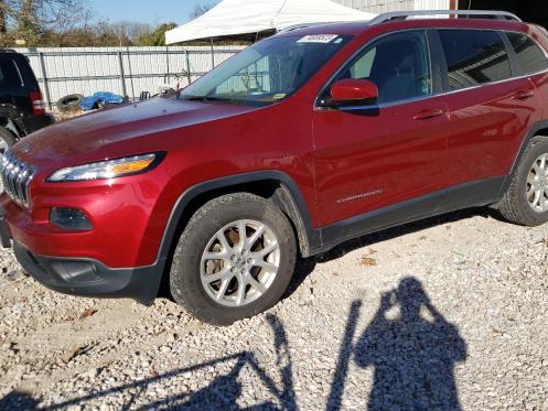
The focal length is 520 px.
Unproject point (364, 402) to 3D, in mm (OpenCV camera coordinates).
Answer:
(435, 946, 2518)

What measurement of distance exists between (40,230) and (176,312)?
104cm

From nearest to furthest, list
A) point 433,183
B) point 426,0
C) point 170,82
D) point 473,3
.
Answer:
point 433,183, point 426,0, point 170,82, point 473,3

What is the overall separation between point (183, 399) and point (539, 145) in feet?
11.8

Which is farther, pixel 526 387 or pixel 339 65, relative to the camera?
pixel 339 65

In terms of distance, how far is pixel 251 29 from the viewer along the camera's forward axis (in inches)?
411

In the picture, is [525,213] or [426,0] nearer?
[525,213]

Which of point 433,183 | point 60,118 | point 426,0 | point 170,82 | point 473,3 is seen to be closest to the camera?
point 433,183

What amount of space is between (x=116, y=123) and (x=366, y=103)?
1.61 m

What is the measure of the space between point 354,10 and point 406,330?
10.1 metres

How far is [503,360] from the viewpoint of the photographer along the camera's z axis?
2795 mm

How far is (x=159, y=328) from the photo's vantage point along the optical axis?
10.7 feet

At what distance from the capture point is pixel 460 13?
4168 mm

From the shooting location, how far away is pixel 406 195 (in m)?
3.68

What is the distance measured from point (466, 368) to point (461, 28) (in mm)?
2656

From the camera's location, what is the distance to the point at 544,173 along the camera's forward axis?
4567 millimetres

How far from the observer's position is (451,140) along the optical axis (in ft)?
12.4

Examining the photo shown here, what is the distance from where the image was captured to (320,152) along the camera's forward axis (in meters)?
3.22

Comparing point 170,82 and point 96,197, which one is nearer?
point 96,197

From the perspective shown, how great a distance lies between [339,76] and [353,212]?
895 millimetres

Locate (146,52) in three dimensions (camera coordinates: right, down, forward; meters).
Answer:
(-4.45, -5.34, 18.19)

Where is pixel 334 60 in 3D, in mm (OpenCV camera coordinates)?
(400, -958, 3402)

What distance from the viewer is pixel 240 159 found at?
9.83 feet
